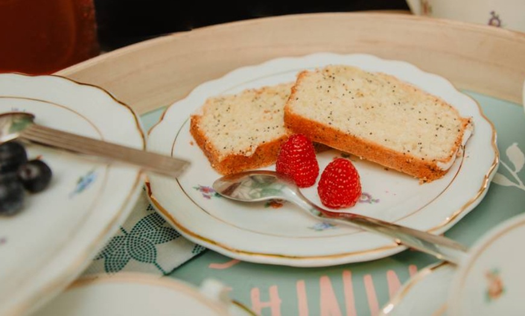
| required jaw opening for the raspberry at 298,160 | 2.3 centimeters. |
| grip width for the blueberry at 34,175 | 1.4 centimeters. |
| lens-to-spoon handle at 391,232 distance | 41.0 centimeters. |
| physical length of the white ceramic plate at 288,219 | 18.2 centimeters. |
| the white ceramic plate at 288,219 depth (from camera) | 44.5 centimeters. |
